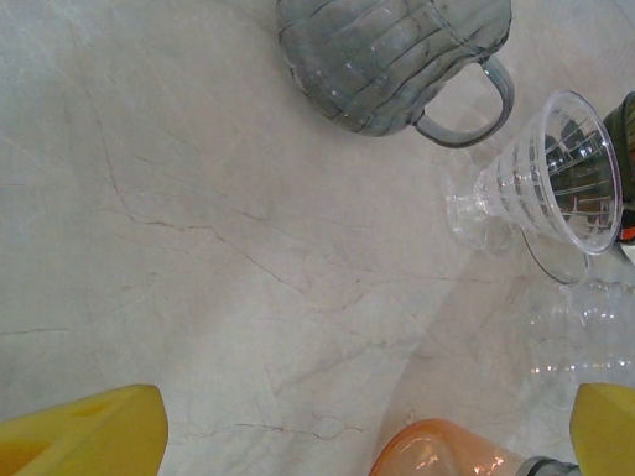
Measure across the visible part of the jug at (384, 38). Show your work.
True size ≈ 11.5 cm
Endpoints: (279, 38), (506, 38)
Size in pixels = 506 - 279 = 227 px
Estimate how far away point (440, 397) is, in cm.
30.8
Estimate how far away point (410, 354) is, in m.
0.296
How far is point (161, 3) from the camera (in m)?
0.227
